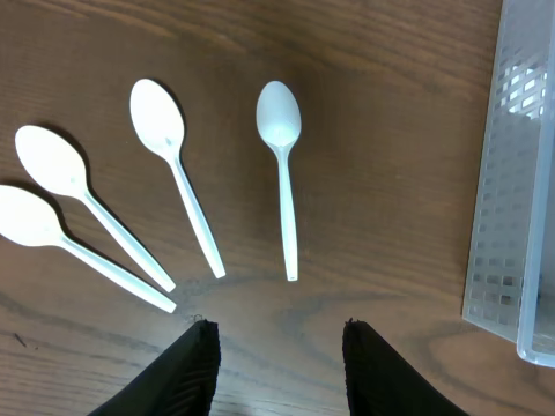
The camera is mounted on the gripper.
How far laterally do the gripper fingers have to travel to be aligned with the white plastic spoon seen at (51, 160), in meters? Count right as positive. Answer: -0.177
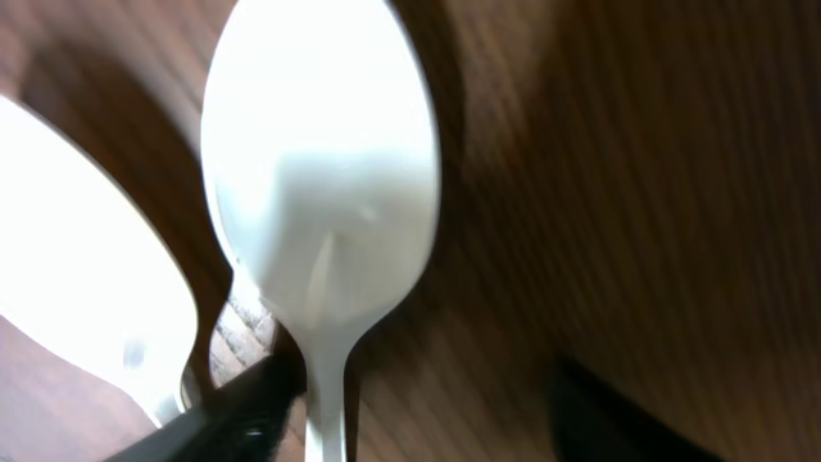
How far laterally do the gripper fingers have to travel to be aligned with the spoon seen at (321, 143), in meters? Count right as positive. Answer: -0.014
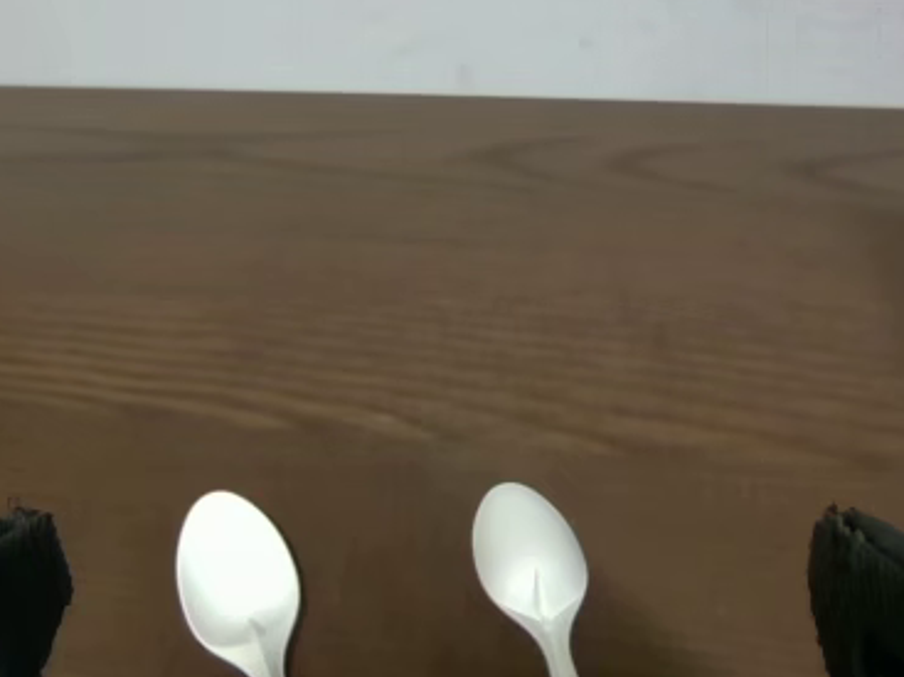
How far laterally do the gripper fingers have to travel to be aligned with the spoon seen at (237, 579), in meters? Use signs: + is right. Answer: -0.063
